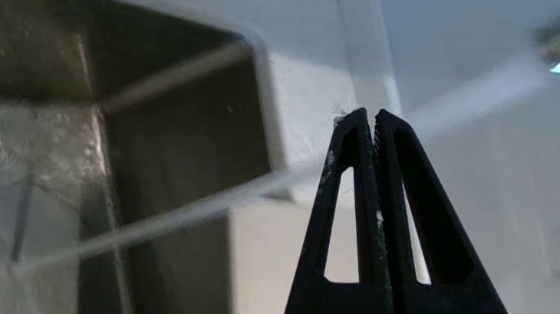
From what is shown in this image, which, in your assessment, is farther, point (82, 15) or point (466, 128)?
point (466, 128)

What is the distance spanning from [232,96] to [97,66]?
116mm

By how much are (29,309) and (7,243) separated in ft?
0.205

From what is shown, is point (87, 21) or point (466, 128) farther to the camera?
point (466, 128)

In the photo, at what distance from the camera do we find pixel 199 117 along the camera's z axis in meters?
0.482

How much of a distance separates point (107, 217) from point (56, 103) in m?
0.126

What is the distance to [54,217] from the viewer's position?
509mm

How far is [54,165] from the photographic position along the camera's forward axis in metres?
0.518

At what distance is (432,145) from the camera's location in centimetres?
53.4

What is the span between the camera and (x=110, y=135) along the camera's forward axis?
0.540 metres

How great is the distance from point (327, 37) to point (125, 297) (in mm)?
362

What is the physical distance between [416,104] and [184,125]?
0.817ft

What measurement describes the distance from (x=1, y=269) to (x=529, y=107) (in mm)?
516

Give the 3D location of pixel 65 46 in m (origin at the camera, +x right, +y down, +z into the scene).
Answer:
(-0.164, -0.086, 0.401)

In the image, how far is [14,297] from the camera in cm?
46.2

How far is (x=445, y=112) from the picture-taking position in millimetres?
525

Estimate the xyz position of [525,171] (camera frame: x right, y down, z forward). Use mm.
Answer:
(250, 15, 485)

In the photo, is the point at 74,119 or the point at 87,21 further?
the point at 74,119

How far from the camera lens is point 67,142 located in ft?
1.722

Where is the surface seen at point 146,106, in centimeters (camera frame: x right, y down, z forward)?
(-13.2, -5.1, 51.3)

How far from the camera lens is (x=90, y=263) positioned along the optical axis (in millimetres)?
522
